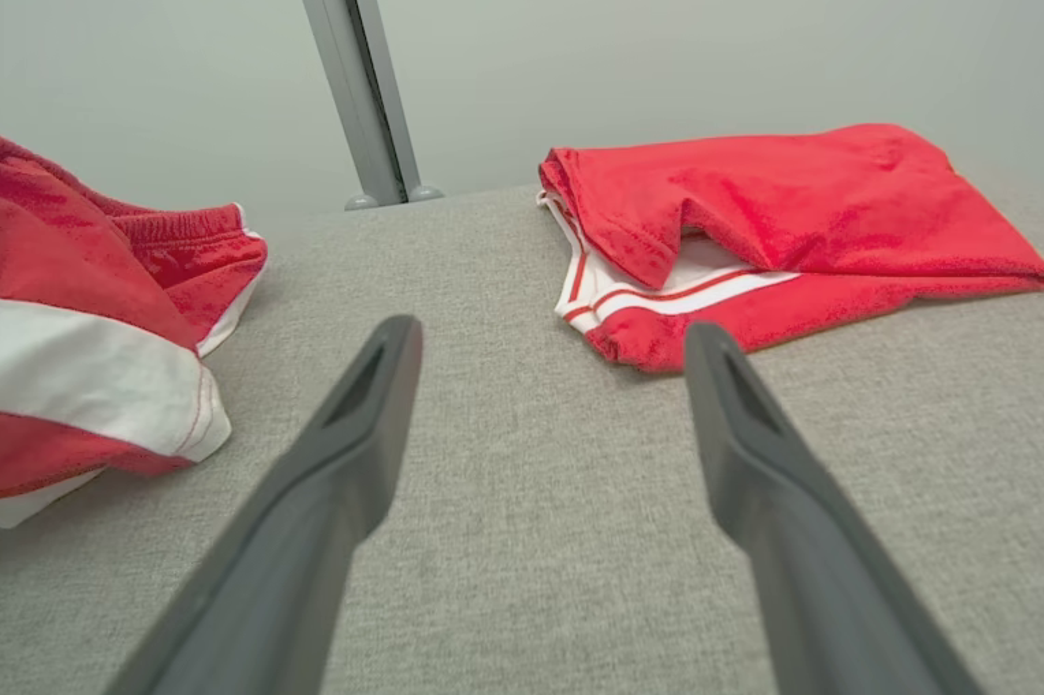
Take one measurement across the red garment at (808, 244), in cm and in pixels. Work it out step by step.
Physical span ≈ 19.8 cm
Edge pixels: (571, 263), (1012, 228)
Apparent span = √((1012 - 571)² + (263 - 228)²) = 442 px
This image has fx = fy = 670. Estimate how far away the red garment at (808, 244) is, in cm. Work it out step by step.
Distance = focal length · physical span / apparent span = 670 · 19.8 / 442 = 30.0 cm
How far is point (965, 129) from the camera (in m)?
0.70
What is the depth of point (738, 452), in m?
0.08
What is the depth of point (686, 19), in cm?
63.1
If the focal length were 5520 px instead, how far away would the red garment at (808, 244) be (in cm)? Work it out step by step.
Distance = focal length · physical span / apparent span = 5520 · 19.8 / 442 = 247.3 cm
